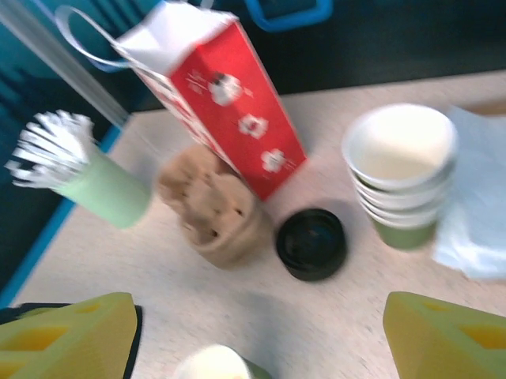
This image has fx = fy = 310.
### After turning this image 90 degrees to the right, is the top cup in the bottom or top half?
bottom

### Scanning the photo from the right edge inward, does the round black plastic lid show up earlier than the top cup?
no

